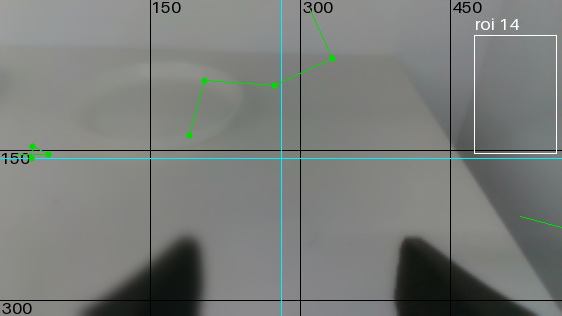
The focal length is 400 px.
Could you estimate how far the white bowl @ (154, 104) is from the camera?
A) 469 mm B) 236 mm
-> A
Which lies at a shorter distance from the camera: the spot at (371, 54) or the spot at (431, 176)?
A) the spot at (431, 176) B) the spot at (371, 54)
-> A
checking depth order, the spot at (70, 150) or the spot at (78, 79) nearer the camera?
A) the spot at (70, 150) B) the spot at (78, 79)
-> A
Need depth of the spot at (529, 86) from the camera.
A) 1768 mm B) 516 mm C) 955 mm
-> B
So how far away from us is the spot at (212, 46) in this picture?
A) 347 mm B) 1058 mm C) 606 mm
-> C
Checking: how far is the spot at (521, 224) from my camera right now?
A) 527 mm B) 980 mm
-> A
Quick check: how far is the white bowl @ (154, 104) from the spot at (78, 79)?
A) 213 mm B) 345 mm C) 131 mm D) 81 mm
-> C
